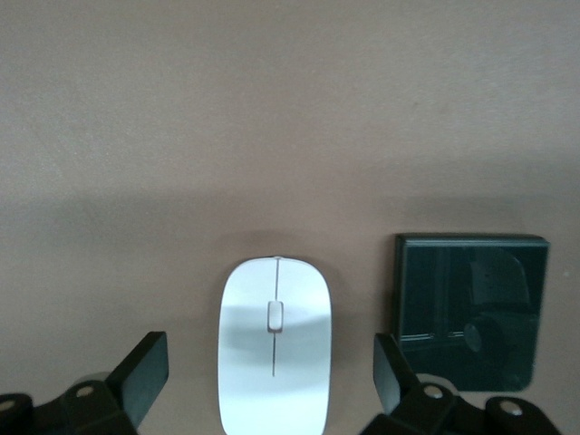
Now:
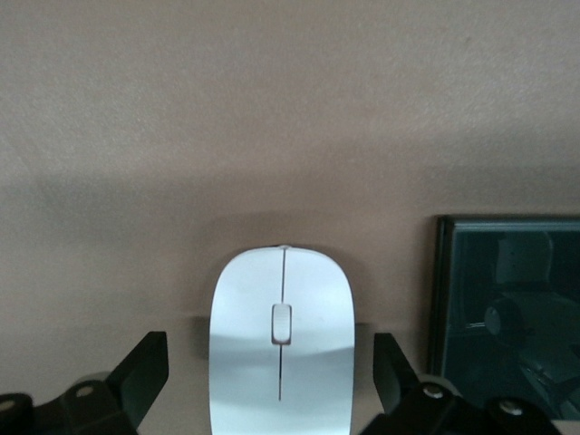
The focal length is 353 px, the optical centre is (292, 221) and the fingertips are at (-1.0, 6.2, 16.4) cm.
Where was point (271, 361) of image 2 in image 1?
[267, 346]
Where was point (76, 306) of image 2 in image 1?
[109, 305]
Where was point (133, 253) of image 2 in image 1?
[158, 262]
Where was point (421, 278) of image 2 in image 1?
[384, 284]
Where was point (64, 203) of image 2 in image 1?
[104, 221]
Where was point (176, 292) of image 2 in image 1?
[191, 293]
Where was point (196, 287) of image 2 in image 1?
[207, 289]
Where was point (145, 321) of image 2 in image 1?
[165, 317]
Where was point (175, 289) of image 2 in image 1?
[190, 291]
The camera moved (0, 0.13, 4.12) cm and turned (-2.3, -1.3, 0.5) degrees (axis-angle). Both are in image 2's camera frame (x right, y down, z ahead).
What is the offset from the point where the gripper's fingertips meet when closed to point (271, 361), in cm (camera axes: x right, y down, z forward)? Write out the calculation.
In image 1: (267, 346)
Lens distortion: small
Corrected for the turn = (267, 346) rotated by (2.3, 1.3, -0.5) degrees = (276, 330)
Shift in y = 330 − 361 = -31 px
Pixels from centre = 330 − 221 = 109 px
Depth = (focal length × move down − pixels from centre × move ahead) ÷ shift = (353 × 0.13 − 109 × 4.12) ÷ (-31) = (45.89 − 449.08) ÷ (-31) = -403.19 ÷ (-31) = 13.0 cm
Right of the camera = (x − centre x) × depth ÷ focal length = (271 − 292) × 13.0 ÷ 353 = -0.8 cm
Down from the camera = (y − centre y) × depth ÷ focal length = (361 − 221) × 13.0 ÷ 353 = 5.2 cm
Offset = (right, down, depth) − fingertips = (-0.8, 5.2, 13.0) − (-1.0, 6.2, 16.4) = (0.2, -1.0, -3.4) cm
Would the fingertips close on that exact spot? maybe
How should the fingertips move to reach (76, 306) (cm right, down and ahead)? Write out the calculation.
In image 1: (109, 305)
Lens distortion: small
Corrected for the turn = (109, 305) rotated by (2.3, 1.3, -0.5) degrees = (121, 291)
Shift in x = 121 − 76 = 45 px
Pixels from centre = 121 − 292 = -171 px
Depth = (focal length × move right − pixels from centre × move ahead) ÷ shift = (353 × 0 − (-171) × 4.12) ÷ 45 = (0 − (-704.52)) ÷ 45 = 704.52 ÷ 45 = 15.7 cm
Right of the camera ≈ -9.8 cm
Down from the camera ≈ 3.8 cm
Offset = (right, down, depth) − fingertips = (-9.8, 3.8, 15.7) − (-1.0, 6.2, 16.4) = (-8.8, -2.4, -0.7) cm
Would the fingertips close on that exact spot? no
